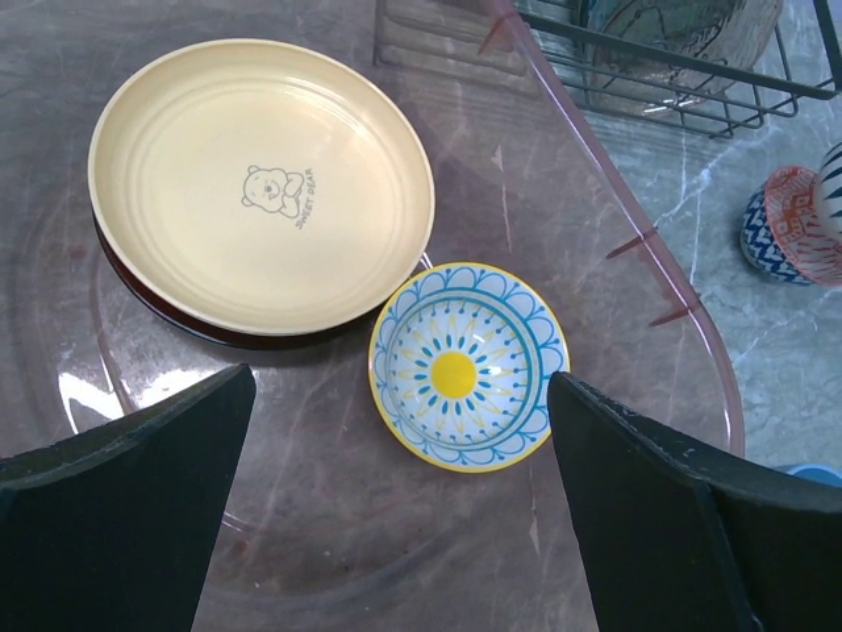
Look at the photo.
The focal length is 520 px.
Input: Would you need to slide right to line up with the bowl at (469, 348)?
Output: Yes.
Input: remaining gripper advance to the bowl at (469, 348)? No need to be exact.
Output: 13 cm.
